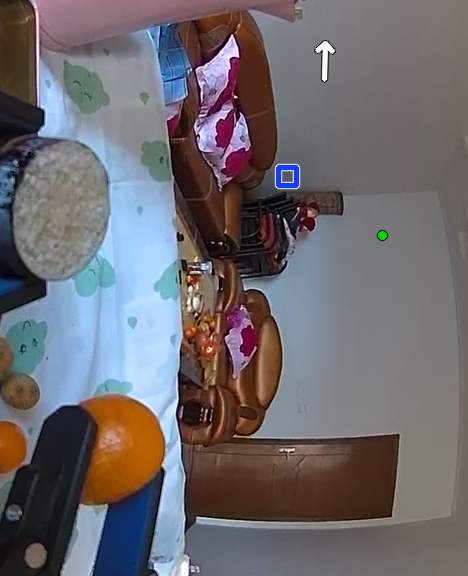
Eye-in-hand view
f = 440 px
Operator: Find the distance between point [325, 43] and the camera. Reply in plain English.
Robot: The scene depth at point [325, 43] is 2.74 meters.
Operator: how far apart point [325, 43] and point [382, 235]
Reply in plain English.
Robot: The direct distance between point [325, 43] and point [382, 235] works out to 2.40 meters.
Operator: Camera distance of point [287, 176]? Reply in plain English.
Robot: The z-distance from the camera to point [287, 176] is 4.40 meters.
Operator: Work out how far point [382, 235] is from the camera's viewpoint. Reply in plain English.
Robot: The camera is separated from point [382, 235] by 4.63 meters.
